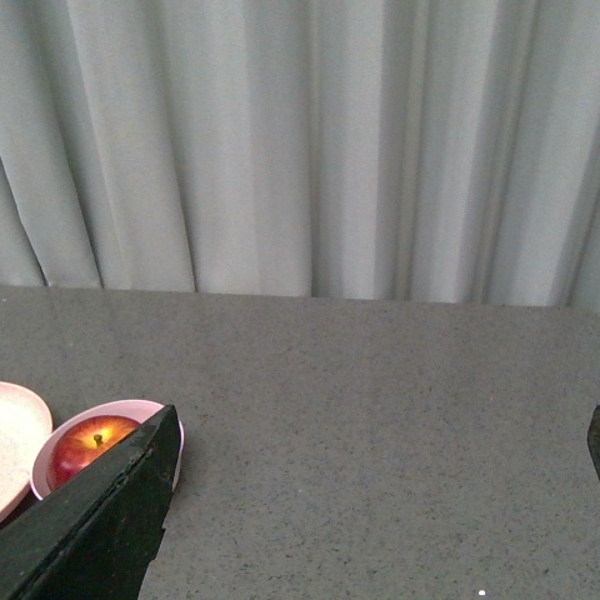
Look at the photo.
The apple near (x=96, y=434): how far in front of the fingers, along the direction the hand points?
Around 22.0 cm.

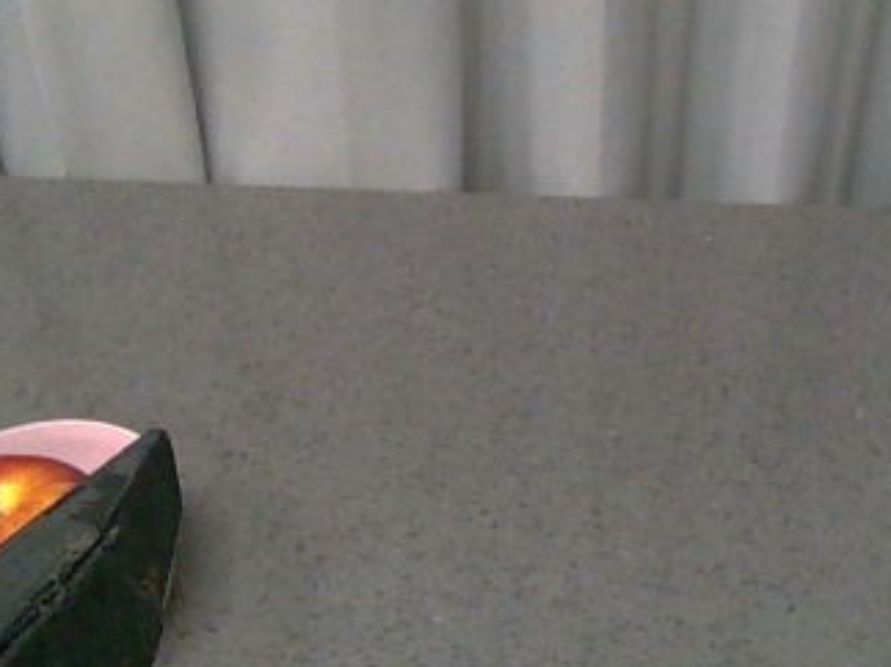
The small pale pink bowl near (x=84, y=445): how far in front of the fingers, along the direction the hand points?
Around 27.9 cm.

